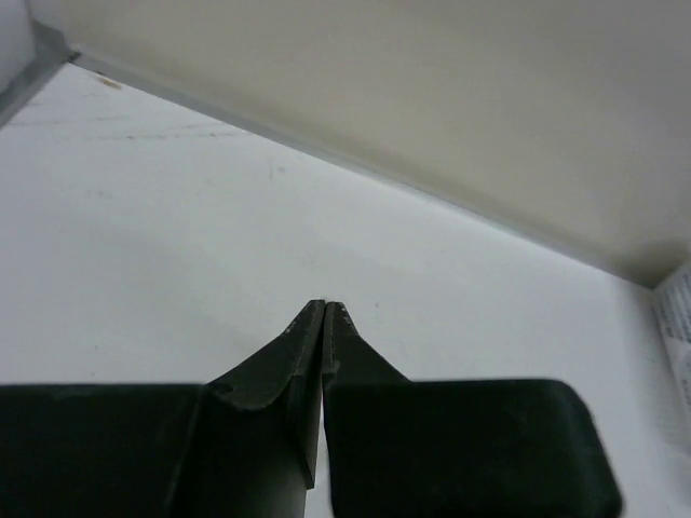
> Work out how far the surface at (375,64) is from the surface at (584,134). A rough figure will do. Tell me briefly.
About 280mm apart.
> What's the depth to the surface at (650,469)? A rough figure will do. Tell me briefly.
About 524mm from the camera.
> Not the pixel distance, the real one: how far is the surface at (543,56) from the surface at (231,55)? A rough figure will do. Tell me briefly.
Roughly 368mm.
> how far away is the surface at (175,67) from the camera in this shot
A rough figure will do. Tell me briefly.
Roughly 553mm from the viewpoint.
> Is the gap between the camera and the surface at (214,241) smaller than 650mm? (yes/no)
Yes
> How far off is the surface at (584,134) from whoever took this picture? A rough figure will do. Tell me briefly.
528mm, roughly.
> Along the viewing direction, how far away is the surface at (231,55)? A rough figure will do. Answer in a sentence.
The camera is 525mm from the surface at (231,55).
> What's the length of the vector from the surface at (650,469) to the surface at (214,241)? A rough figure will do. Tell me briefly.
approx 607mm
